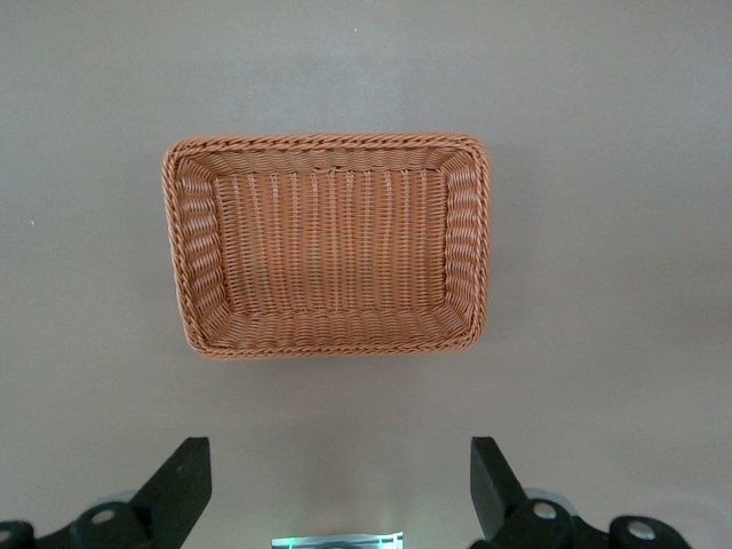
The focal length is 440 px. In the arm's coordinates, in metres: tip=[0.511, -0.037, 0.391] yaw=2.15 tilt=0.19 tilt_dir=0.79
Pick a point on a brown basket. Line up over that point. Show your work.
Brown basket: at (321, 243)
Spot straight below the gripper: (347, 243)
Offset right in the image ≈ -0.031 m
Offset up in the image ≈ 0.002 m
Image right, in the arm's axes = (cos(yaw), sin(yaw)) = (cos(2.15), sin(2.15)) = (-0.547, 0.837)
Image up, in the arm's axes = (-sin(yaw), cos(yaw)) = (-0.837, -0.547)
Move = offset right · image right + offset up · image up = -0.031 · (-0.547, 0.837) + 0.002 · (-0.837, -0.547) = (0.015, -0.027) m
Goal = tip + move = (0.511, -0.037) + (0.015, -0.027) = (0.526, -0.064) m
Distance to move = √(0.015² + (-0.027)²) = 0.031 m
Lined up before moving (within 0.02 m)? 0.031 ≥ 0.02, so no
